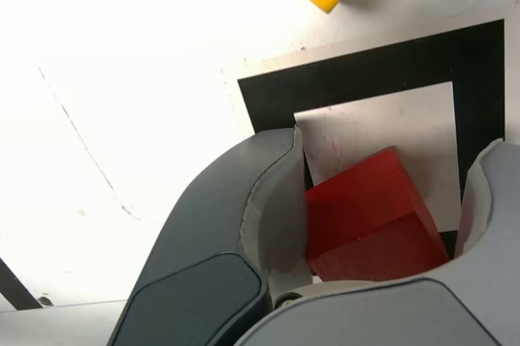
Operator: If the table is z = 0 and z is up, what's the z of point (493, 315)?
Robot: 10.2 cm
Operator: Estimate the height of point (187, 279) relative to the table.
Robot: 9.3 cm
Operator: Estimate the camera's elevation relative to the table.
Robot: 14.2 cm
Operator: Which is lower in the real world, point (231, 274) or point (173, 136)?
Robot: Point (173, 136)
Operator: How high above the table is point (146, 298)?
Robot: 9.7 cm
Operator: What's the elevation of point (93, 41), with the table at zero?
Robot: 0.0 cm
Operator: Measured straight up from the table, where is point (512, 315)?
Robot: 10.2 cm
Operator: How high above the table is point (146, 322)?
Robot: 10.2 cm
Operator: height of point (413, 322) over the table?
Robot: 10.4 cm
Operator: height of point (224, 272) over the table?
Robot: 9.1 cm
